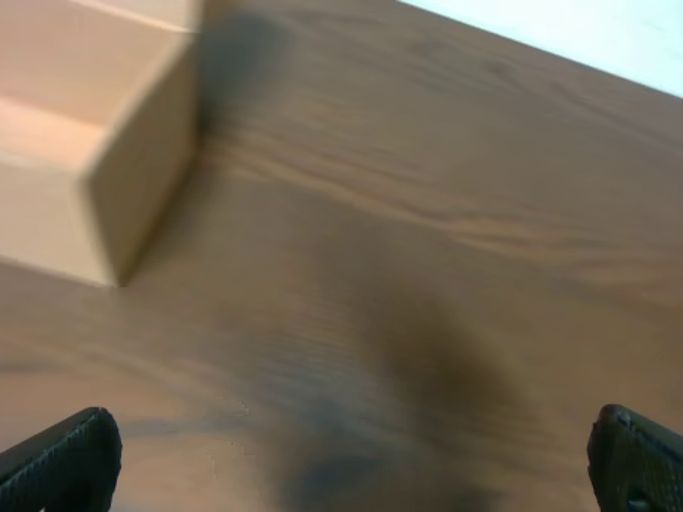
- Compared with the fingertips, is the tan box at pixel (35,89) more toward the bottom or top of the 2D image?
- The tan box at pixel (35,89) is nearer the top of the 2D image than the fingertips.
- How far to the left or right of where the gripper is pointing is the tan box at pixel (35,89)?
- Around 229 mm to the left.
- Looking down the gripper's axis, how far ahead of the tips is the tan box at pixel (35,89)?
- Around 296 mm forward.
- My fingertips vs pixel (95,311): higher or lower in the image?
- The fingertips are lower in the image.
